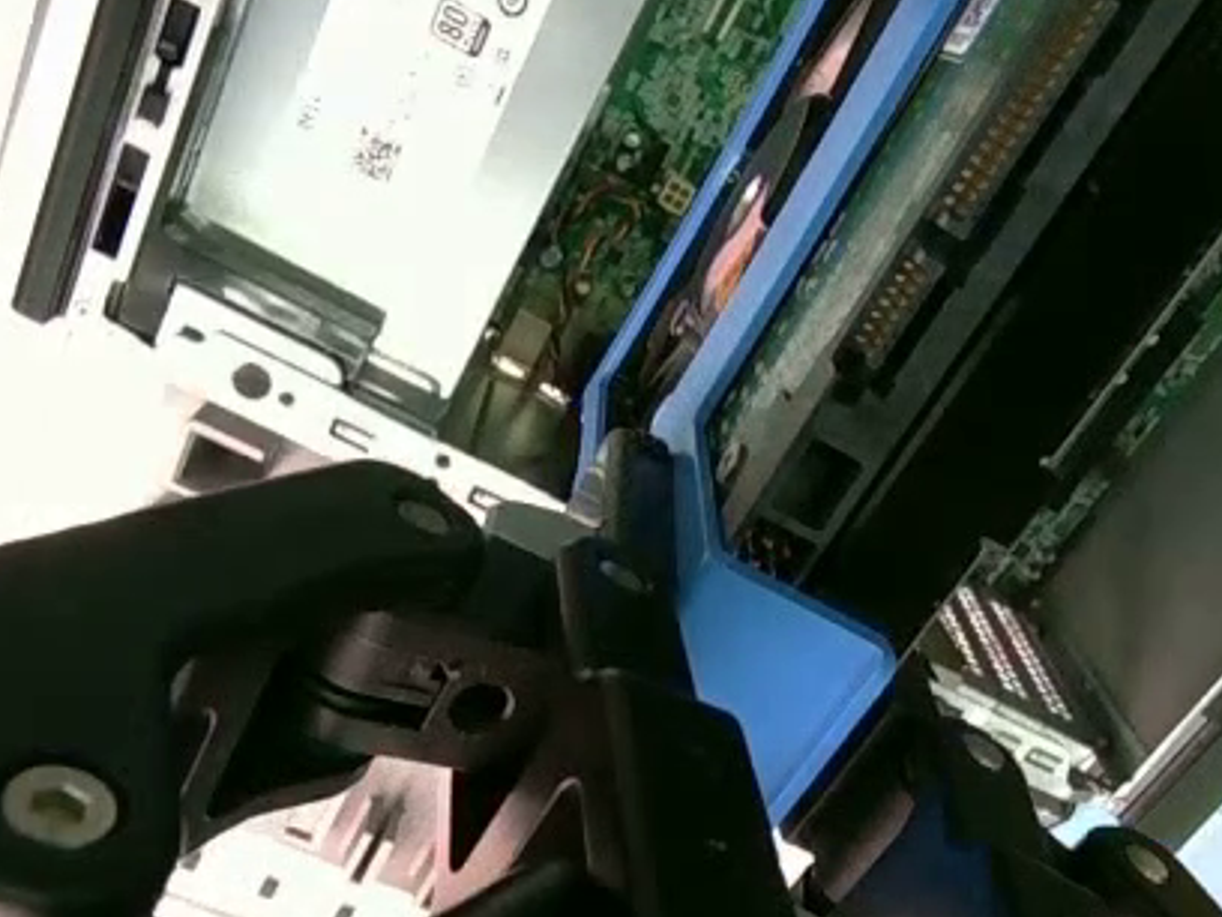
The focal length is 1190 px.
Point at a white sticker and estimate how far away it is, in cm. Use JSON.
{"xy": [432, 19], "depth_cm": 26.0}
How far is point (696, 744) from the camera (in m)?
0.09
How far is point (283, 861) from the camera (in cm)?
58.3
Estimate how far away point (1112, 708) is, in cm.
39.7
